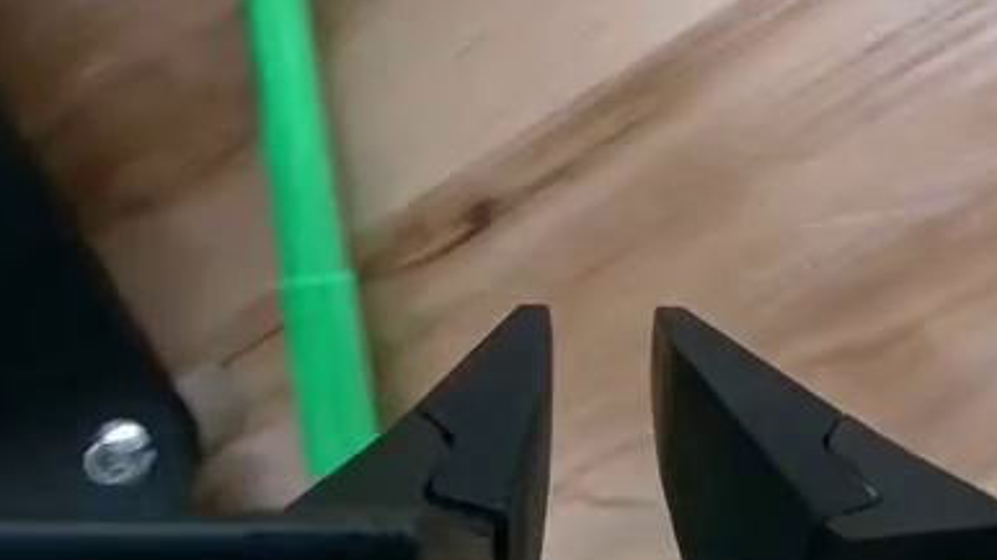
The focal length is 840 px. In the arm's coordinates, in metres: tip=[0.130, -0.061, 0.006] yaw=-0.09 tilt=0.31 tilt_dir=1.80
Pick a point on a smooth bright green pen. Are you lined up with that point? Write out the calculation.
Smooth bright green pen: at (298, 259)
Where the gripper would land: (617, 313)
Offset right in the picture ≈ -0.047 m
Offset up in the picture ≈ 0.010 m
Picture right, in the arm's axes = (cos(yaw), sin(yaw)) = (cos(-0.09), sin(-0.09)) = (0.996, -0.090)
Picture up, in the arm's axes = (-sin(yaw), cos(yaw)) = (0.090, 0.996)
Move = offset right · picture right + offset up · picture up = -0.047 · (0.996, -0.090) + 0.010 · (0.090, 0.996) = (-0.046, 0.014) m
New position = tip + move = (0.130, -0.061) + (-0.046, 0.014) = (0.084, -0.047) m
Length of the move = √((-0.046)² + 0.014²) = 0.048 m
Lined up (within 0.02 m)? 0.048 ≥ 0.02, so no
